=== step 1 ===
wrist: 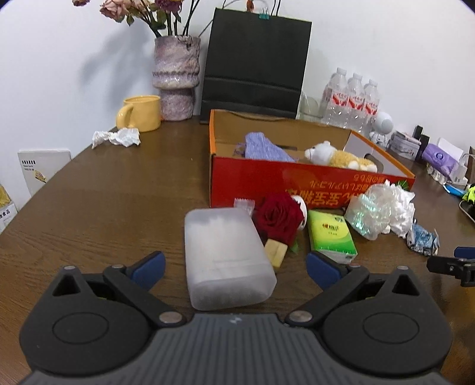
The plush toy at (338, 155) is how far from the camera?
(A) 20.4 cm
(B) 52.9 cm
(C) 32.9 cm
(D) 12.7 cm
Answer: C
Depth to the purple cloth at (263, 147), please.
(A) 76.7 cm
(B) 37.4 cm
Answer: B
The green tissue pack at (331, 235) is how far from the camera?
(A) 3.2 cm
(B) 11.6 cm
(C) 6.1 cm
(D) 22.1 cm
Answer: D
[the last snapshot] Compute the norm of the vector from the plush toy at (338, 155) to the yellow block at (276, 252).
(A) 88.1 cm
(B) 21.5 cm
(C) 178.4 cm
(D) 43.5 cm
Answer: B
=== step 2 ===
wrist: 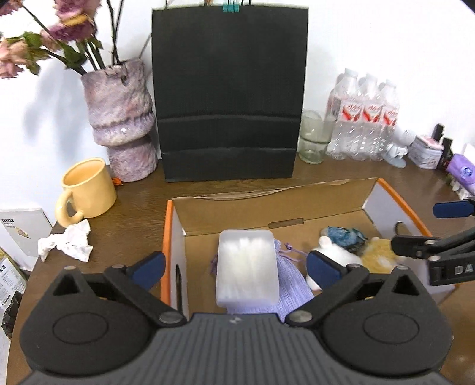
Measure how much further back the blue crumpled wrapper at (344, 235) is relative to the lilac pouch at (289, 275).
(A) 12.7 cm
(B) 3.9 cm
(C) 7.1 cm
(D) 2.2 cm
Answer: B
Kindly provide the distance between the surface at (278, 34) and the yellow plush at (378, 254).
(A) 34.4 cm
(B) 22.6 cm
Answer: A
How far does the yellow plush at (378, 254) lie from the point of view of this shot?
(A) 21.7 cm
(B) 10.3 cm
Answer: A
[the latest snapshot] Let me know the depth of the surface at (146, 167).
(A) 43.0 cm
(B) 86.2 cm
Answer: A
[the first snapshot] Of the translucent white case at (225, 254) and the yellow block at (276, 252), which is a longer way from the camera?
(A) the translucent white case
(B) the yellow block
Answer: B
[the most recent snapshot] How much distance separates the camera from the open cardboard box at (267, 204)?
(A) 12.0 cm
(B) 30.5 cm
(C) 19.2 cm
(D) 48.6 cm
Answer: B
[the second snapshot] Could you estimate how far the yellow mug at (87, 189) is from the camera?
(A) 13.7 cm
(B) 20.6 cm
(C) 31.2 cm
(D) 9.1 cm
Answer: C
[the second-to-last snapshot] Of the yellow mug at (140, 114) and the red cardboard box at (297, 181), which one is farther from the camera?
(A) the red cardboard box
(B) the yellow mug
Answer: B
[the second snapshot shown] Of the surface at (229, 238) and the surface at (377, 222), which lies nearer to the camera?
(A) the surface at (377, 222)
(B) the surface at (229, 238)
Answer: B
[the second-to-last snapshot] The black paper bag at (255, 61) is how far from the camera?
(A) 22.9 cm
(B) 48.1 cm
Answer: B
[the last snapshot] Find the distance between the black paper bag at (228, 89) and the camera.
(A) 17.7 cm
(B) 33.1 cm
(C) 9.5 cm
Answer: B
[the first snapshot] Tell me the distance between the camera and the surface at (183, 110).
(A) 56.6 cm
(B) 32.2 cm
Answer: A
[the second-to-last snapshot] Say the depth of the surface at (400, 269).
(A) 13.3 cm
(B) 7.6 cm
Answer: B
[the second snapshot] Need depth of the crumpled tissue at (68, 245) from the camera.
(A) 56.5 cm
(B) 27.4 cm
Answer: B
